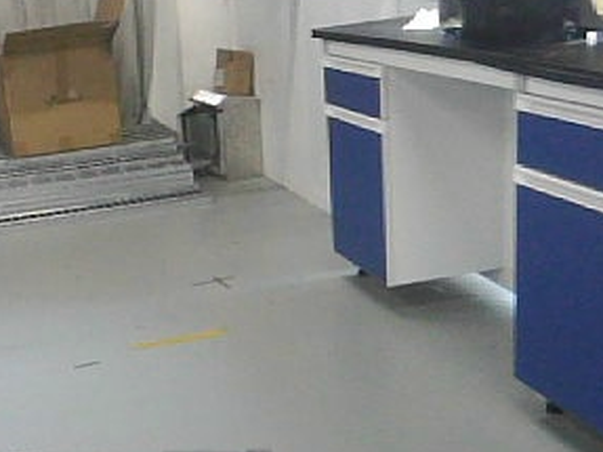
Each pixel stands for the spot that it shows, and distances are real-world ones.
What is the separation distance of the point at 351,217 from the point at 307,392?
30.15 inches

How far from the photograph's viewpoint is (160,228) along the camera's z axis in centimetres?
393.7

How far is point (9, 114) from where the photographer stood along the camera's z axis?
167.42 inches

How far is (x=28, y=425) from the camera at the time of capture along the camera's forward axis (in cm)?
228.4

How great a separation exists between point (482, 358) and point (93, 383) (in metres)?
0.940

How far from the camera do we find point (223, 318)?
2939mm

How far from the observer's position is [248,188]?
4.490 meters

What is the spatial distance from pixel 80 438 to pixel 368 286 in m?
1.187

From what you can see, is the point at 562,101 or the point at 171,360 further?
the point at 171,360

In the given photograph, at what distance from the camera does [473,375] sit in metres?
2.498

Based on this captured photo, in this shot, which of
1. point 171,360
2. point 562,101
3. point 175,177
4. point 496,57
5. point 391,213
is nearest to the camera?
point 562,101

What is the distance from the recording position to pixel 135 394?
2443 mm

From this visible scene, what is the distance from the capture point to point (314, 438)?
2203 millimetres

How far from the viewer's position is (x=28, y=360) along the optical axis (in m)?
2.675

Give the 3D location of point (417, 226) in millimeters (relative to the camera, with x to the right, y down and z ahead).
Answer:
(303, 1, 2859)

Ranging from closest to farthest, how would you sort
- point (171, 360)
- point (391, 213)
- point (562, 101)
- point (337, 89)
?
point (562, 101) < point (171, 360) < point (391, 213) < point (337, 89)

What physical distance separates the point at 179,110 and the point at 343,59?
7.369 ft

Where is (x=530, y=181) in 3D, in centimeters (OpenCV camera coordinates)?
(43.9, -8.4, 213.5)

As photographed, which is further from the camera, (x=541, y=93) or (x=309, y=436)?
(x=309, y=436)

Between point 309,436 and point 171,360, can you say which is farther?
point 171,360

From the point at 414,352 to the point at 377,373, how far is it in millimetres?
150

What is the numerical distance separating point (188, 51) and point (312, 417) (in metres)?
2.984

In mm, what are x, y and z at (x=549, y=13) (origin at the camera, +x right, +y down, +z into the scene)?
(487, -424, 2220)
